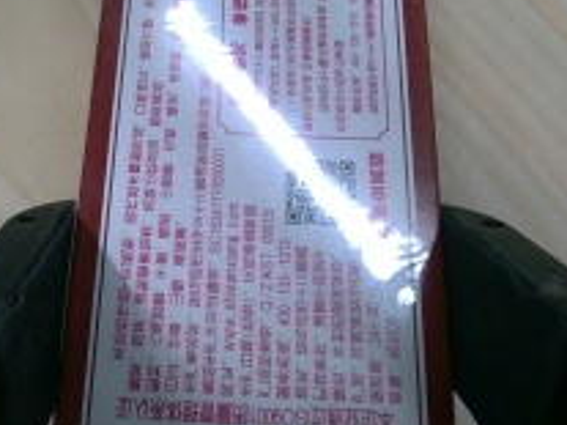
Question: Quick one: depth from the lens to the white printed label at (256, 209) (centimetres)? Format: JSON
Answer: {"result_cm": 8.5}

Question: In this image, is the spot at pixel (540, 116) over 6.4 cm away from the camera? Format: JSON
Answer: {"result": true}

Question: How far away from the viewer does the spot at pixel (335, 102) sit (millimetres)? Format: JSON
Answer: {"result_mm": 106}

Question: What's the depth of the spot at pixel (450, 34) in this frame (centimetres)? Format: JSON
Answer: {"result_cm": 14.2}

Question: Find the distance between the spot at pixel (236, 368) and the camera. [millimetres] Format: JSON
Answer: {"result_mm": 90}

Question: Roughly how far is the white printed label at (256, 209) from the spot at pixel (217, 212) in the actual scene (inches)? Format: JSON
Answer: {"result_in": 0.2}

